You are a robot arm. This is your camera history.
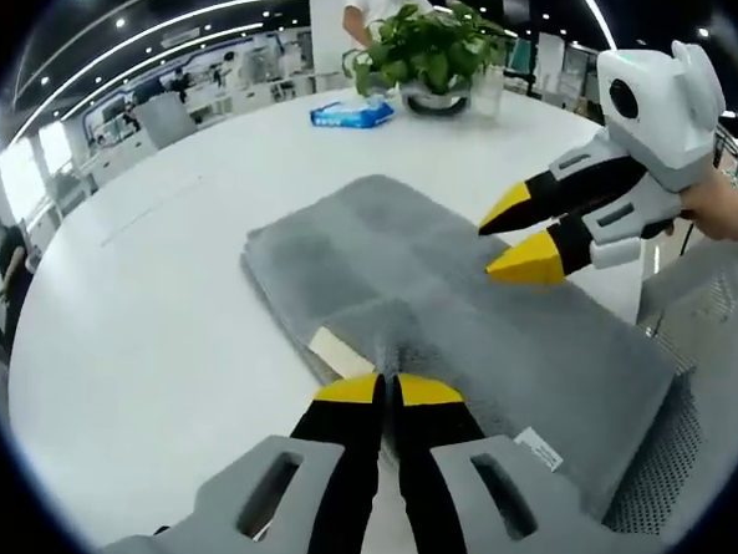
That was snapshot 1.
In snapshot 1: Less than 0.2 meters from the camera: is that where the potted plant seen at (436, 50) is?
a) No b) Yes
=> a
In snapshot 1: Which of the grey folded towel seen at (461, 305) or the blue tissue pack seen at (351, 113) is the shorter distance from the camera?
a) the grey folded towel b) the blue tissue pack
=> a
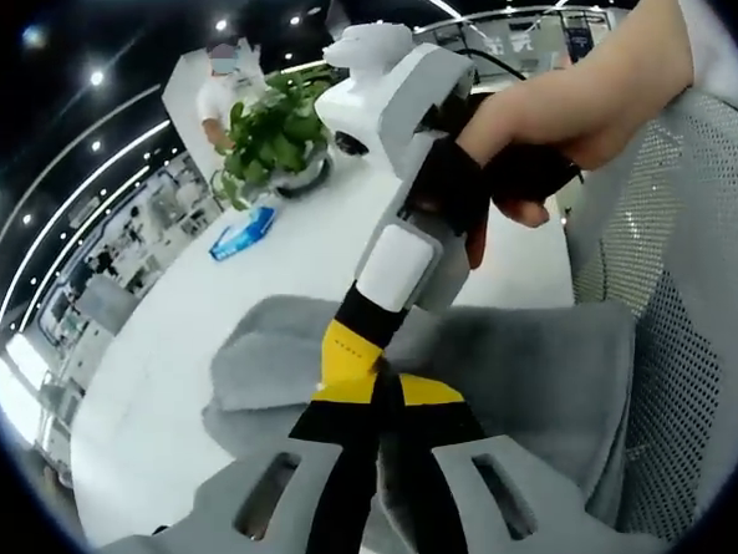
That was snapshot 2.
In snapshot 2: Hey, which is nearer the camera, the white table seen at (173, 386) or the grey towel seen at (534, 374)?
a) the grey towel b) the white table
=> a
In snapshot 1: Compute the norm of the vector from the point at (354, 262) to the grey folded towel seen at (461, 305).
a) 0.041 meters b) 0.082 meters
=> b
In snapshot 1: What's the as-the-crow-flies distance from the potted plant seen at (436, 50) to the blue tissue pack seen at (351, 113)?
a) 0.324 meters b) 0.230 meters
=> b
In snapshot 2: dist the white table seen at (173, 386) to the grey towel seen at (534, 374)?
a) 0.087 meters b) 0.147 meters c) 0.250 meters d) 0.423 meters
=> d
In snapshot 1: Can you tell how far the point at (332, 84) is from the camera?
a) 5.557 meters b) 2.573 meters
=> b
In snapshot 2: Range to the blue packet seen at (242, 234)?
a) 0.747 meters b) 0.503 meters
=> b
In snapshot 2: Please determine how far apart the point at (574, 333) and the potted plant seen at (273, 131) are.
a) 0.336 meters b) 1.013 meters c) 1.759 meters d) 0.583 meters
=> d
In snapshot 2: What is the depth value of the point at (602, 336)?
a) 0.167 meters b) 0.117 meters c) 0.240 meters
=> b
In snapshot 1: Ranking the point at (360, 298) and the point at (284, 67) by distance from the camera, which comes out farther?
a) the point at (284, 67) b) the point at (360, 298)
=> a
